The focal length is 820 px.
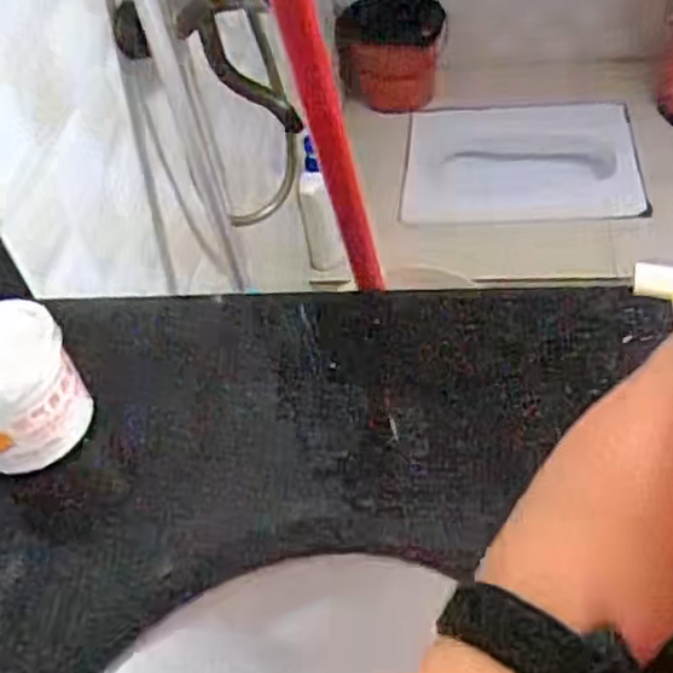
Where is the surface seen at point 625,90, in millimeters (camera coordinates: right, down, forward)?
(702, -599, 1894)

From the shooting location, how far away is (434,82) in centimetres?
190.2

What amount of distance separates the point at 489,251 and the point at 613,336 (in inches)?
43.97

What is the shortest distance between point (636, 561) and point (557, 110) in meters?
1.74

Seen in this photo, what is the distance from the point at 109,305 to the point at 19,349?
12.3 centimetres

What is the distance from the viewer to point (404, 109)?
1.92 metres

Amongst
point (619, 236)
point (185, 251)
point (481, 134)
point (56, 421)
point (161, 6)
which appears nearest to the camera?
point (56, 421)

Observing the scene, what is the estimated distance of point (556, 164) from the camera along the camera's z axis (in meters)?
1.88

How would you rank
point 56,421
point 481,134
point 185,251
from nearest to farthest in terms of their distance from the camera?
point 56,421, point 185,251, point 481,134

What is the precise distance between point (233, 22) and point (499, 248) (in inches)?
34.67

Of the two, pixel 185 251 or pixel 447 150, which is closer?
pixel 185 251

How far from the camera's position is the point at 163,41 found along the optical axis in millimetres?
820

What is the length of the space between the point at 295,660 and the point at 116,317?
271 millimetres

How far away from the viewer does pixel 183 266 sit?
1.02m

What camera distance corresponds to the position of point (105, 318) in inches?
24.36

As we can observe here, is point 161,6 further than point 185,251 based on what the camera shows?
No

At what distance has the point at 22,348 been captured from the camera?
50.7 cm

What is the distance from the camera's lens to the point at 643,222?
1.60 metres

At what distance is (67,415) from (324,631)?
0.671ft

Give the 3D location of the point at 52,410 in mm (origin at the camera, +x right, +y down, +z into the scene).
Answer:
(-169, 43, 513)

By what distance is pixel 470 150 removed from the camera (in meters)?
1.92

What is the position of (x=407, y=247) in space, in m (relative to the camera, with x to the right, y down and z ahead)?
(0.143, -0.180, 1.626)

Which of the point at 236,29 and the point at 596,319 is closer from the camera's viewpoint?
the point at 596,319
